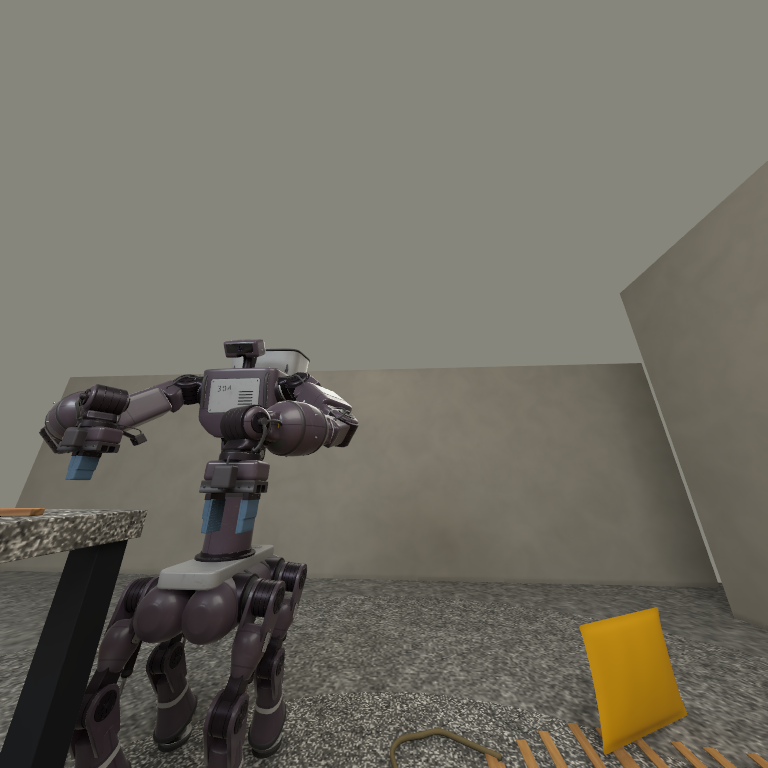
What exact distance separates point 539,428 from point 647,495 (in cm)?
114.2

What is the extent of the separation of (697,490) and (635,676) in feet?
6.22

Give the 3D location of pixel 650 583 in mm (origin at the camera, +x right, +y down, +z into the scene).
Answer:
(2422, 1813, 2534)

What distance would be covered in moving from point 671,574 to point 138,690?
3950 millimetres

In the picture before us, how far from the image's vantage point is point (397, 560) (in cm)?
273.0

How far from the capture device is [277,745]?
0.94 metres

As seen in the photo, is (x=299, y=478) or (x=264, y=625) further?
(x=299, y=478)

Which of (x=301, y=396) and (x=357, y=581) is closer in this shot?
(x=301, y=396)

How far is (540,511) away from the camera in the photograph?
2.79 meters

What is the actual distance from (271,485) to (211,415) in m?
2.28

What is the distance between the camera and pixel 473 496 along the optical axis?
288.3 cm

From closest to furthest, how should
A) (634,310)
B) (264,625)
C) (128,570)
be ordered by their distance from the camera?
1. (264,625)
2. (634,310)
3. (128,570)

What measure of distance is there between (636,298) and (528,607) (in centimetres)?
286.7

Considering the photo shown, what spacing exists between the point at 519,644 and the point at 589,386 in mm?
2692

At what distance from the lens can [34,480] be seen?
10.681 feet

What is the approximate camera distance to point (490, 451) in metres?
3.02

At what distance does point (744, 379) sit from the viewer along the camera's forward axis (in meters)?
1.83

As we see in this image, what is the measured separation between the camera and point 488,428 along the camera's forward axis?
10.210ft

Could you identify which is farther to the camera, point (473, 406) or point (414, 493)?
point (473, 406)

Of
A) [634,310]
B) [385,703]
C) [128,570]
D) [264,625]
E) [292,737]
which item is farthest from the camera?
[128,570]

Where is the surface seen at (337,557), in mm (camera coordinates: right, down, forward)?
(-463, 1726, 2774)

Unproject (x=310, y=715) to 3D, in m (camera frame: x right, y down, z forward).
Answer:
(-0.286, 1.291, 1.086)

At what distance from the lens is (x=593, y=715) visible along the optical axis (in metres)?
1.09
